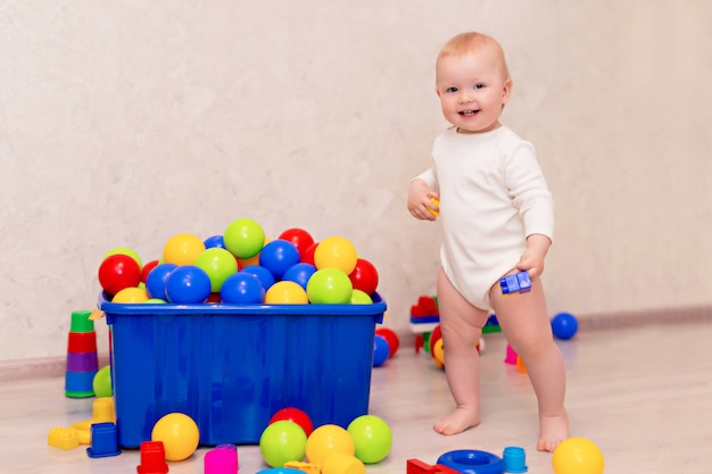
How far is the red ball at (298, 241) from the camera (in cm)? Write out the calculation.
Edge pixels: (285, 230), (309, 247)
Real size ≈ 7.3 cm
Size in pixels = sqrt((309 - 285)^2 + (247 - 230)^2) = 29 px
Focal length ≈ 860 px
Depth = focal length * real size / size in pixels = 860 * 7.3 / 29 = 216.5 cm
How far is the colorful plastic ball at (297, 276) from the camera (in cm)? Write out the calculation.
Edge pixels: (282, 279), (316, 269)
Real size ≈ 7.8 cm
Size in pixels = sqrt((316 - 282)^2 + (279 - 269)^2) = 35 px
Depth = focal length * real size / size in pixels = 860 * 7.8 / 35 = 191.7 cm
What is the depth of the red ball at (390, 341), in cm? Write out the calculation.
Edge pixels: (377, 327), (393, 356)
Real size ≈ 9.6 cm
Size in pixels = sqrt((393 - 377)^2 + (356 - 327)^2) = 33 px
Depth = focal length * real size / size in pixels = 860 * 9.6 / 33 = 250.2 cm
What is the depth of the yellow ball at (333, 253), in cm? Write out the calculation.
Edge pixels: (313, 256), (357, 256)
Real size ≈ 9.7 cm
Size in pixels = 357 - 313 = 44 px
Depth = focal length * real size / size in pixels = 860 * 9.7 / 44 = 189.6 cm
